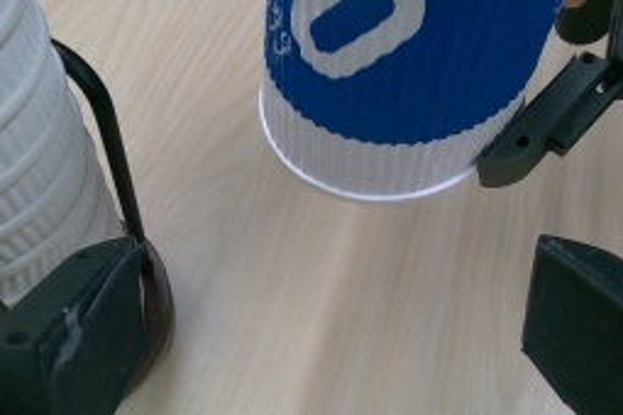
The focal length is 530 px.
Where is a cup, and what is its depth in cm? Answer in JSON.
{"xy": [411, 20], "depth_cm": 9.8}
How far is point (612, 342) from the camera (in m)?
0.071
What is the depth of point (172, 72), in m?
0.349
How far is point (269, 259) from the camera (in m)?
0.275
